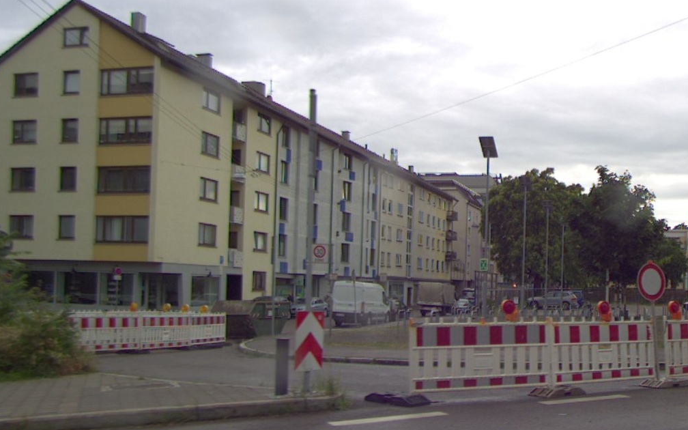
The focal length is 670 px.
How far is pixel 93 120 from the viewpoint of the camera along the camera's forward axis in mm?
43233

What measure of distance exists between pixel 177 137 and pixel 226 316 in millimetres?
18213

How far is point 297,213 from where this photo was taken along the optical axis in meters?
55.3

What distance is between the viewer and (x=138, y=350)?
66.3ft

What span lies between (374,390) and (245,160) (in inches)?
1624

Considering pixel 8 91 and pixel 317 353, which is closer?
pixel 317 353

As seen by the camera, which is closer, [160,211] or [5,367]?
[5,367]

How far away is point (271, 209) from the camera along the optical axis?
52.4 m

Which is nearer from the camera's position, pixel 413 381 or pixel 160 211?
pixel 413 381

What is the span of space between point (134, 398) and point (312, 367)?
2.13m

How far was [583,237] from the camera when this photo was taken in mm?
21707

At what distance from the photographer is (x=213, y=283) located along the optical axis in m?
46.3

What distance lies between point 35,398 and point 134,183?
112ft

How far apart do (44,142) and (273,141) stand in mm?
14976

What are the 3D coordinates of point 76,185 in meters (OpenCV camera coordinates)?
(-15.19, -1.48, 43.16)

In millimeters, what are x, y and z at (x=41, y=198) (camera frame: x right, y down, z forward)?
(-17491, -782, 44181)

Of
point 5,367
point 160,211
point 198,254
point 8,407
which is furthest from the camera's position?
point 198,254

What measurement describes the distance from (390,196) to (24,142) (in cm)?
3828

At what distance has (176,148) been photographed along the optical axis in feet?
141

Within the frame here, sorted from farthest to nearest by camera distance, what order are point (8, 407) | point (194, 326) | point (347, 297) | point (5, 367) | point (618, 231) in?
point (347, 297)
point (194, 326)
point (618, 231)
point (5, 367)
point (8, 407)

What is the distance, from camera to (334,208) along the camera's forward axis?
2323 inches

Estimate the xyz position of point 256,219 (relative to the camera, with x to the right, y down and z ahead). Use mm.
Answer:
(-6024, 395, 50607)

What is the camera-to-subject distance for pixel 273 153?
5274 centimetres
